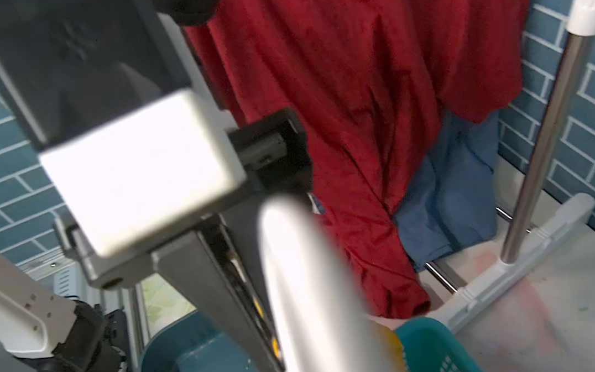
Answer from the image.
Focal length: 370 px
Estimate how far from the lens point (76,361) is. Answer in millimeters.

roughly 483mm

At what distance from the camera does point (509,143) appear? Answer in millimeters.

roughly 682mm

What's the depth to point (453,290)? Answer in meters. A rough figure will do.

roughly 0.50m

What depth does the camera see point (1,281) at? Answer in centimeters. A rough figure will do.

roughly 41cm

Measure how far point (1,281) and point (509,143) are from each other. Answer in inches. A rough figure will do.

roughly 31in

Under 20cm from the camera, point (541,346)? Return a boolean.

false

